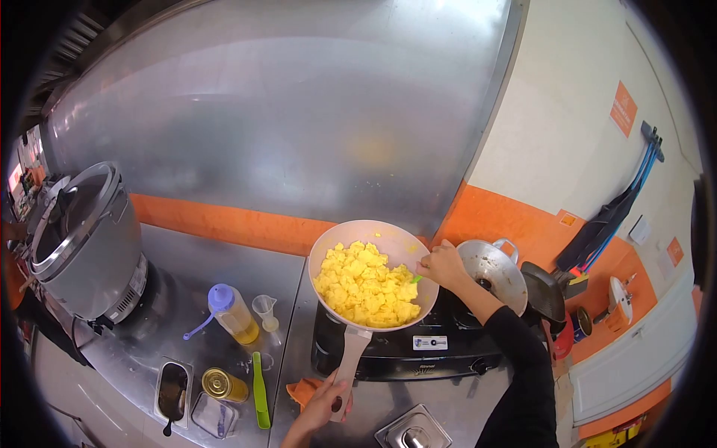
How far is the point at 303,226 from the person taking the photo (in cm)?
88.3

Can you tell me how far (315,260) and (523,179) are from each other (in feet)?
2.174

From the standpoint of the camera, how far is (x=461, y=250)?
649 mm

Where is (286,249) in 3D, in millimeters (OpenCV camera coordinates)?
(-317, 77, 989)

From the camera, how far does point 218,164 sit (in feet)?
2.216

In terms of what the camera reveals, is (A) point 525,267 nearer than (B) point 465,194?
No

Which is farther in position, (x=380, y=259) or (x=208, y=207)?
(x=208, y=207)

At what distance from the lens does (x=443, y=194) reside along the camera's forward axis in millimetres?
735

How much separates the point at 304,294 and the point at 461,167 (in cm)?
62.8

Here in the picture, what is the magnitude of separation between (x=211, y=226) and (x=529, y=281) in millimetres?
1390

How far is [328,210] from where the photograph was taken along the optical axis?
2.779ft

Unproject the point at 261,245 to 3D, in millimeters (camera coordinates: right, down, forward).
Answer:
(-440, 63, 986)

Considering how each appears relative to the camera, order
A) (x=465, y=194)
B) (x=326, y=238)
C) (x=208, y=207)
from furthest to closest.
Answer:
(x=208, y=207), (x=465, y=194), (x=326, y=238)

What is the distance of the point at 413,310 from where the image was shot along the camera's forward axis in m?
0.476

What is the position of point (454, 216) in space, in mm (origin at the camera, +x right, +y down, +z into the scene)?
(311, -50, 700)

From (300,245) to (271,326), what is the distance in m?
0.429

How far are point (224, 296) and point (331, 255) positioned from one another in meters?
0.282

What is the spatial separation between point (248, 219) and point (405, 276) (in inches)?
26.20

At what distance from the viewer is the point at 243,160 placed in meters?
0.672

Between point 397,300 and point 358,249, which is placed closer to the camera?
point 397,300

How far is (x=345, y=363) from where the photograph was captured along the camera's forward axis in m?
0.360

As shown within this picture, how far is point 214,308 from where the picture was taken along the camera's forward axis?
39.1 centimetres

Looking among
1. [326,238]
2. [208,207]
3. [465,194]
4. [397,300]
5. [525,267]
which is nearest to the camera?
[397,300]
